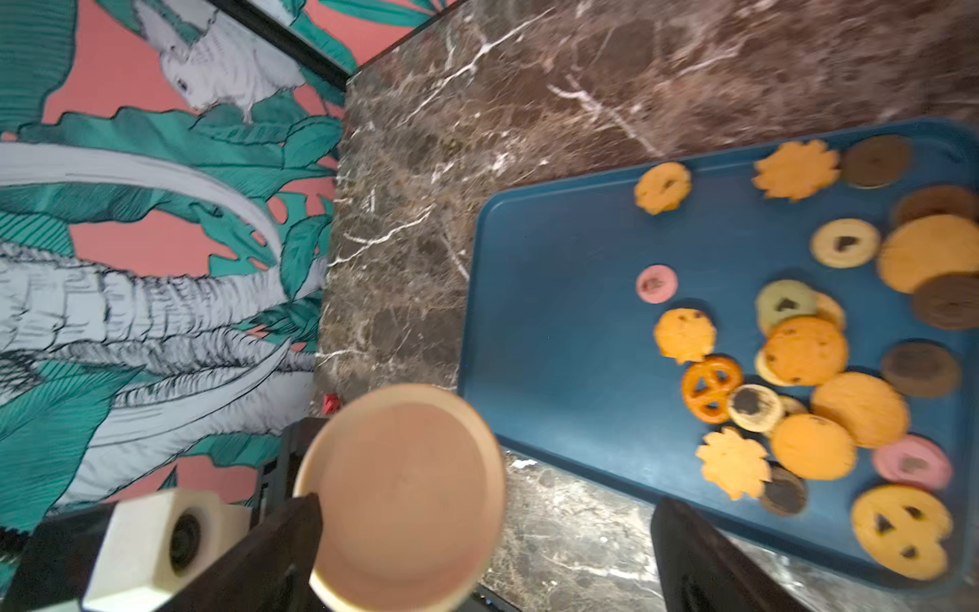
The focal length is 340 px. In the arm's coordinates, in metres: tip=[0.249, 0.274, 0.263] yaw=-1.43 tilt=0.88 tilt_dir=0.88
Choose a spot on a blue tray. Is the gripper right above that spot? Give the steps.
Blue tray: at (556, 317)
Spot straight below the gripper: (675, 416)
Error right in the picture ≈ -0.103 m
Error up in the picture ≈ 0.084 m
Picture right, in the arm's axes = (cos(yaw), sin(yaw)) = (cos(-1.43), sin(-1.43)) = (0.140, -0.990)
Picture up, in the arm's axes = (-sin(yaw), cos(yaw)) = (0.990, 0.140)
Move = error right * picture right + error up * picture up = -0.103 * (0.140, -0.990) + 0.084 * (0.990, 0.140) = (0.069, 0.114) m
New position = tip + move = (0.249, 0.274) + (0.069, 0.114) = (0.318, 0.388) m
Length of the move = sqrt(0.069^2 + 0.114^2) = 0.133 m
Lined up (within 0.02 m)? 0.133 >= 0.02, so no
